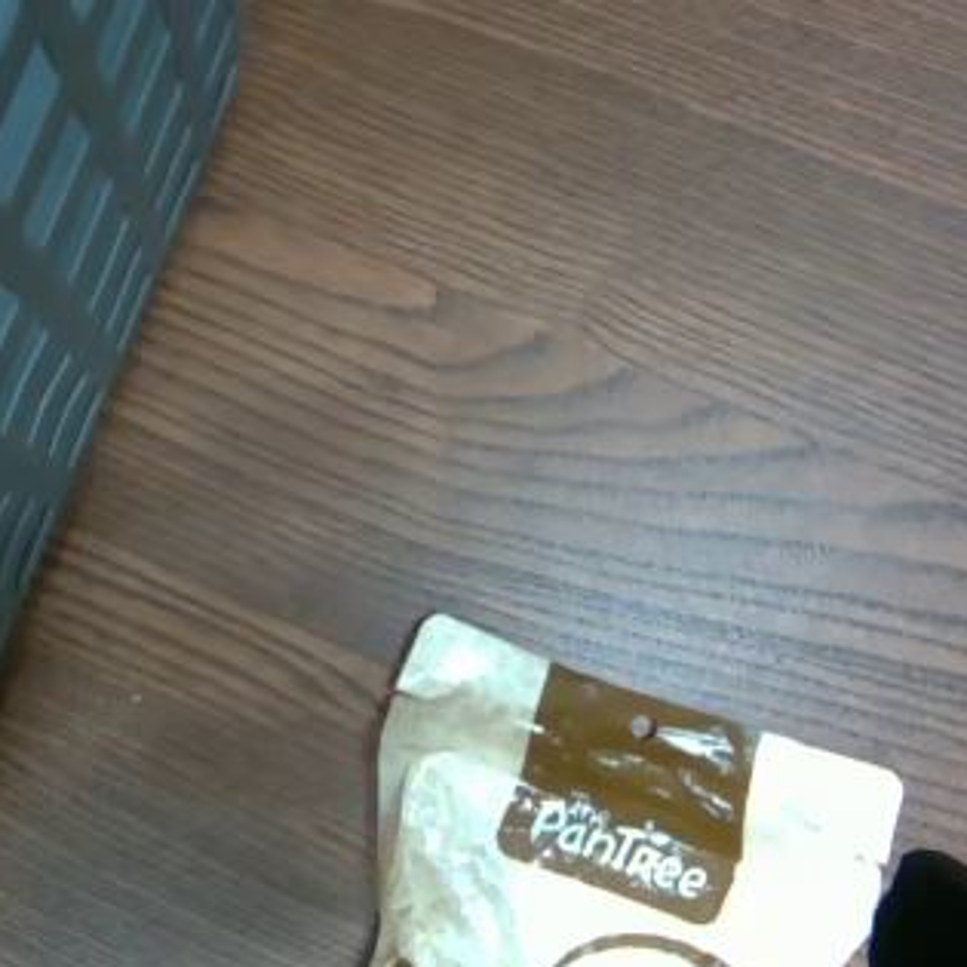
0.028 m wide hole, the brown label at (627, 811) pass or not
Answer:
no
